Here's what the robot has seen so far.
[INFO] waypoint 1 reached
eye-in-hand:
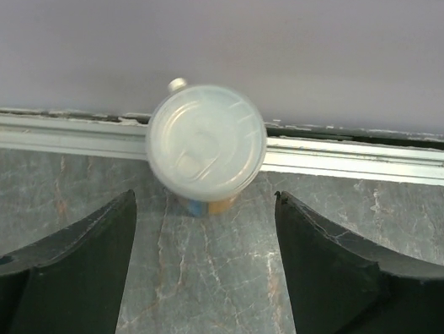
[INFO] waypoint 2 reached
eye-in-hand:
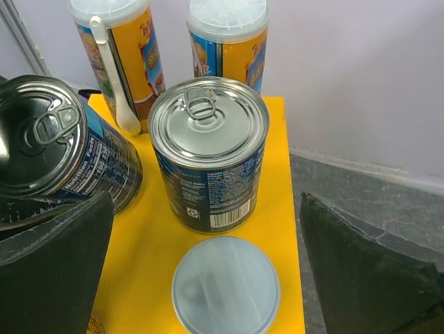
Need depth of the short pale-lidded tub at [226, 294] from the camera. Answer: 0.204 meters.
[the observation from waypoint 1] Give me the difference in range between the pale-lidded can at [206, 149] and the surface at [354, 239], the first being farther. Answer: 0.082 meters.
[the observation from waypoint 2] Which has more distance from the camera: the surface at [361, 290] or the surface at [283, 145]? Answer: The surface at [283, 145].
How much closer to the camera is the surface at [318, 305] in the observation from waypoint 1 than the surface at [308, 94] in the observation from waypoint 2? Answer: 0.550 meters.
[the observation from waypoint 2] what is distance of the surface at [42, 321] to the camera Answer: 0.085 meters.
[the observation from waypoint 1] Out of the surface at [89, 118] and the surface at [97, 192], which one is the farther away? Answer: The surface at [89, 118].
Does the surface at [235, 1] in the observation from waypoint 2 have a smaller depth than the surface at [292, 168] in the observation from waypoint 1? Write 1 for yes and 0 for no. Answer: 1
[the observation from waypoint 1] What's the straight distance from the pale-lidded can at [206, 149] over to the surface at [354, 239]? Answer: 0.099 meters.
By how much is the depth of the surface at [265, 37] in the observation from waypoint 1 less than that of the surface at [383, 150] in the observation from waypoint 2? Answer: 0.463 meters.
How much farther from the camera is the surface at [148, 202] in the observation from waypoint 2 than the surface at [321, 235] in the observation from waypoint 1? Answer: 0.222 meters.
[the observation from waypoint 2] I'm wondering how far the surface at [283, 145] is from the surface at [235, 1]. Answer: 0.157 meters.
